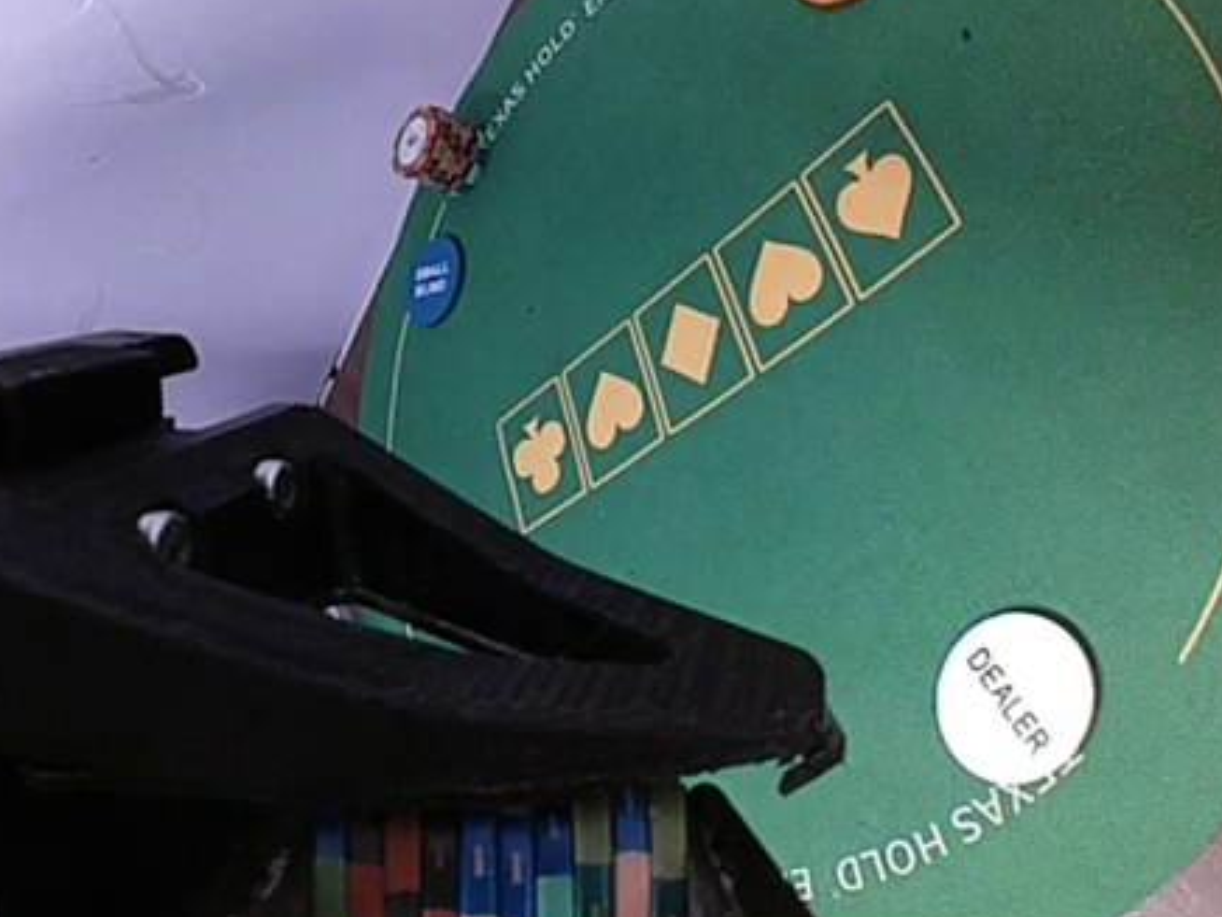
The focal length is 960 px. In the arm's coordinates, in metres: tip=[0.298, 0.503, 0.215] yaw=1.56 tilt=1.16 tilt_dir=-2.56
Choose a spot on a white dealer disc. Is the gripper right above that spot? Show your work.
White dealer disc: pixel (1018, 680)
Going straight down, the gripper lands at: (501, 833)
Gap right in the image ≈ -0.018 m (measured in the arm's xy plane; from this camera angle, the point appears right of the landing spot)
Gap up in the image ≈ 0.016 m
Image right, in the arm's axes = (cos(yaw), sin(yaw)) = (cos(1.56), sin(1.56)) = (0.011, 1.000)
Image up, in the arm's axes = (-sin(yaw), cos(yaw)) = (-1.000, 0.011)
Move = gap right · image right + gap up · image up = -0.018 · (0.011, 1.000) + 0.016 · (-1.000, 0.011) = (-0.016, -0.018) m
Target = tip + move = (0.298, 0.503) + (-0.016, -0.018) = (0.282, 0.485) m
Distance to move = √((-0.016)² + (-0.018)²) = 0.024 m
Lined up (within 0.02 m)? 0.024 ≥ 0.02, so no
